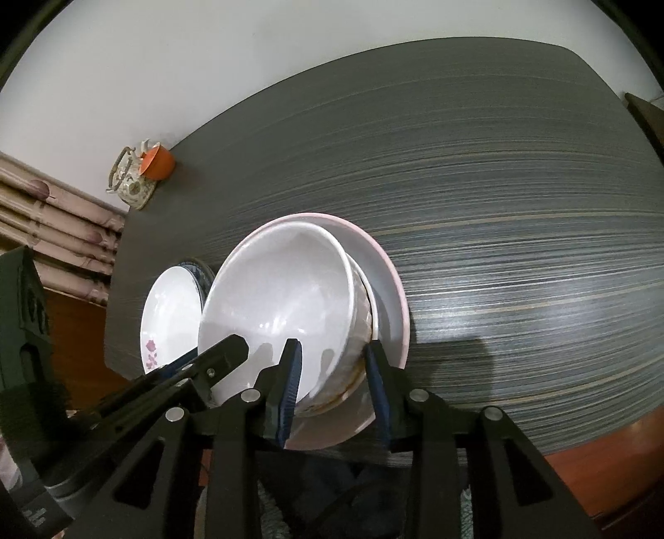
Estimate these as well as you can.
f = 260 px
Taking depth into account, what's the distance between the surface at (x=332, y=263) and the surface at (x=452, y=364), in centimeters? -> 11.1 centimeters.
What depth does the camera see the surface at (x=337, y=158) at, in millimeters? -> 250 millimeters.
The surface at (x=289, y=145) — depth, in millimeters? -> 290 millimeters.
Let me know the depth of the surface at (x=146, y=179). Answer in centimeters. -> 43.9 centimeters.
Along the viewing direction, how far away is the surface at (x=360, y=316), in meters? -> 0.113 meters.
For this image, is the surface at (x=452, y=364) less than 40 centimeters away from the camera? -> Yes.
